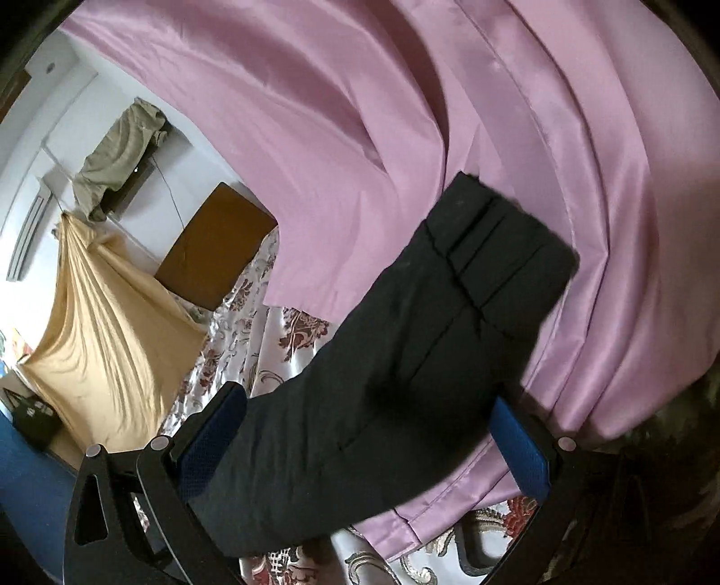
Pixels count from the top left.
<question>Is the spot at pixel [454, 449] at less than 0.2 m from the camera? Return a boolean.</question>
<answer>true</answer>
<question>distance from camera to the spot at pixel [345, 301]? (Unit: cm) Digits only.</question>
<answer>29.0</answer>
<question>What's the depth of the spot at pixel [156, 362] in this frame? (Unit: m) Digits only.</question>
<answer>1.067</answer>
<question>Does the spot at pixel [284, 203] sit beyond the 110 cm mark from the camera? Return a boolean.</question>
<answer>false</answer>
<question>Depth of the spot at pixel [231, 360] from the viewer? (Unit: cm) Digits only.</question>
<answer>59.6</answer>
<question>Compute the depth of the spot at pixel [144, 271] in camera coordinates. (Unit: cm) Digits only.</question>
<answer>130.0</answer>
